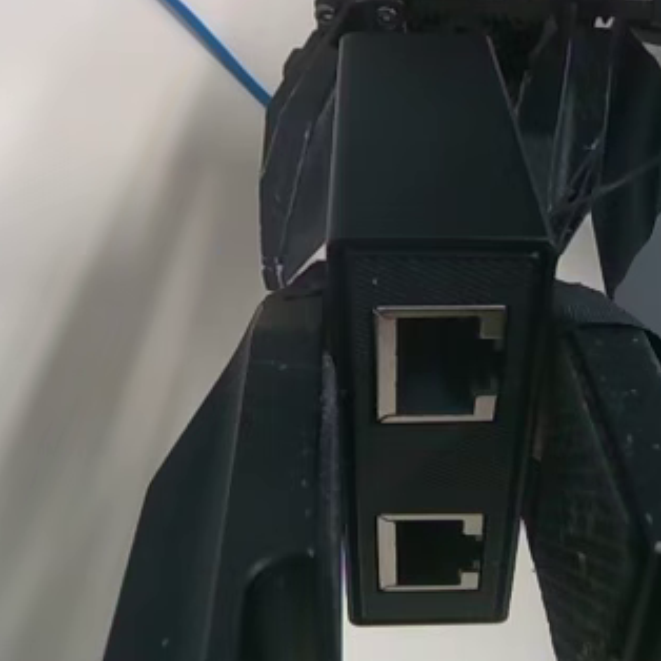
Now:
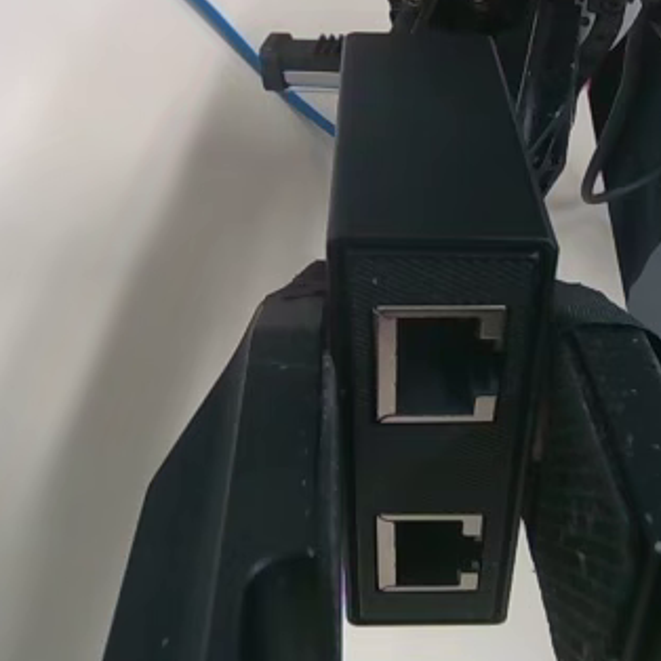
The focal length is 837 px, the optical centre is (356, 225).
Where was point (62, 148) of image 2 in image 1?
[43, 159]
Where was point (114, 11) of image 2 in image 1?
[95, 20]
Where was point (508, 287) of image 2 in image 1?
on the gripper
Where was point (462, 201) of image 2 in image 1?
on the gripper
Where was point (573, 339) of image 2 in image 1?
on the gripper
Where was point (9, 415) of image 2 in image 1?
out of view
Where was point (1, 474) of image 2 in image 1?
out of view
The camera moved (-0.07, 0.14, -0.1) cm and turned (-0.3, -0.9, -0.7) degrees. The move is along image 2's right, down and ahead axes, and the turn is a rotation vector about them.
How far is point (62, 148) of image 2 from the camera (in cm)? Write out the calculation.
Match in image 1: (43, 159)
Lens distortion: small
Without the rotation = (43, 159) rotated by (0.3, 0.9, 0.7) degrees = (59, 151)
Shift in x = 59 - 62 = -3 px, too small to triangulate
Estimated depth ≈ 28.7 cm
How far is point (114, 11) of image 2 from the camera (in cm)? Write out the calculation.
Match in image 1: (95, 20)
Lens distortion: small
Without the rotation = (95, 20) rotated by (0.3, 0.9, 0.7) degrees = (112, 13)
Shift in x = 112 - 114 = -2 px, too small to triangulate
Estimated depth ≈ 36.1 cm
